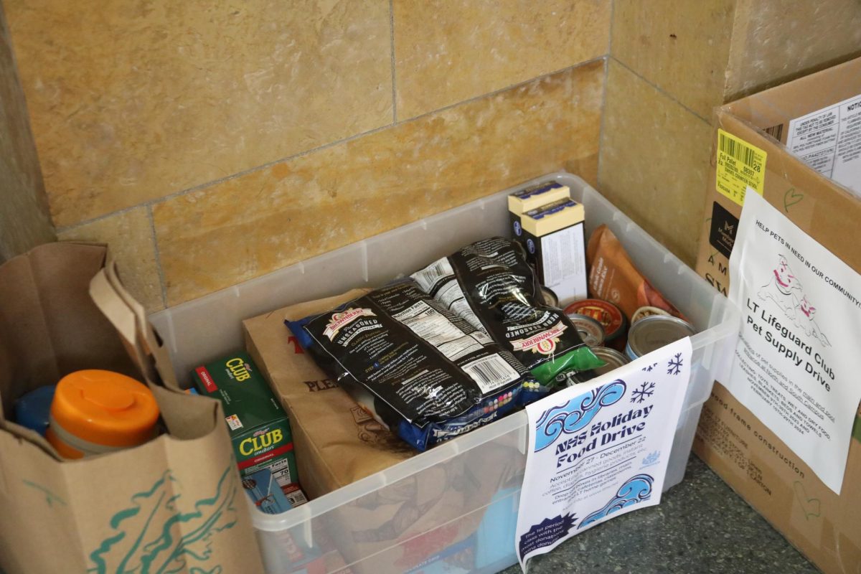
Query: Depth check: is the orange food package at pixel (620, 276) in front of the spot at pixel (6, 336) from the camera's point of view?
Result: No.
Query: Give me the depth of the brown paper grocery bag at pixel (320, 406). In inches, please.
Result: Somewhere near 68.2 inches.
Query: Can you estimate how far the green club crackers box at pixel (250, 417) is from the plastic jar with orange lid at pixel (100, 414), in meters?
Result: Just about 0.300 meters.
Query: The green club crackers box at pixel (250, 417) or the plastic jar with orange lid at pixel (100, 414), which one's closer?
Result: Going with the plastic jar with orange lid.
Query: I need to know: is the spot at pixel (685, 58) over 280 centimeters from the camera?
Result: No.
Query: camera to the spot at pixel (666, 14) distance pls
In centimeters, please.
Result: I'd estimate 177.8 centimeters.
